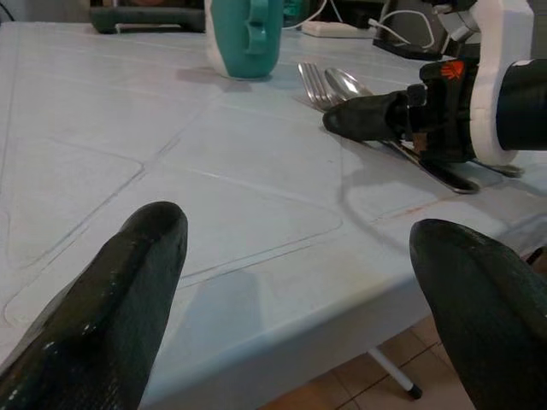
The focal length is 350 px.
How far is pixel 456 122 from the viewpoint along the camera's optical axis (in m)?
0.197

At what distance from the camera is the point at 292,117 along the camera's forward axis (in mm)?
283

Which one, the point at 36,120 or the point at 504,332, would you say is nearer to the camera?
the point at 504,332

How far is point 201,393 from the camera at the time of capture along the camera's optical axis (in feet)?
0.336

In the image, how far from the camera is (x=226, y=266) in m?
0.137

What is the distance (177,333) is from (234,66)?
0.985 feet

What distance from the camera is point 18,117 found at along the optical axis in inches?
9.56

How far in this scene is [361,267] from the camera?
14.3cm

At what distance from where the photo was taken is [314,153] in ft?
0.753

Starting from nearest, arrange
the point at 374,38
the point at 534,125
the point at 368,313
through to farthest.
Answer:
the point at 368,313 → the point at 534,125 → the point at 374,38

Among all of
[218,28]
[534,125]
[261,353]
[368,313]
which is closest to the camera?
[261,353]

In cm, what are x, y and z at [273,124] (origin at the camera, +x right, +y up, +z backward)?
(-0.4, 6.1, -26.7)

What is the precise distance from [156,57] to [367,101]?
31.1cm

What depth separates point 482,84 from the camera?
18.1cm

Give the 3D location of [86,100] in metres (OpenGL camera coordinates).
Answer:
(-0.158, 0.085, -0.282)

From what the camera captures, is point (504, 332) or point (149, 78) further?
point (149, 78)

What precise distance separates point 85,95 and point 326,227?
25.1cm

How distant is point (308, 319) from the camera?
120mm

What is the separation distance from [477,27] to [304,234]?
0.152 meters

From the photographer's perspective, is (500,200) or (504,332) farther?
(500,200)

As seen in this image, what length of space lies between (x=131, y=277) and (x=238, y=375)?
0.205ft

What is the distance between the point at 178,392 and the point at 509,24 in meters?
0.217

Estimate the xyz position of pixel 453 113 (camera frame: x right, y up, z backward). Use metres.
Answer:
(0.098, 0.051, -0.196)
